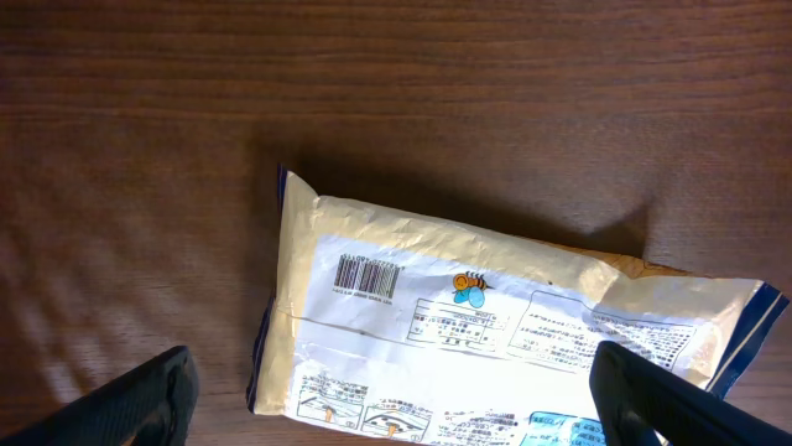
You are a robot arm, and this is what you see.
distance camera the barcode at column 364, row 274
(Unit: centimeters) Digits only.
16.5

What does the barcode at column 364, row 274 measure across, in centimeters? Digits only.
1.4

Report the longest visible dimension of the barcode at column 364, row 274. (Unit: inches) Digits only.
0.9

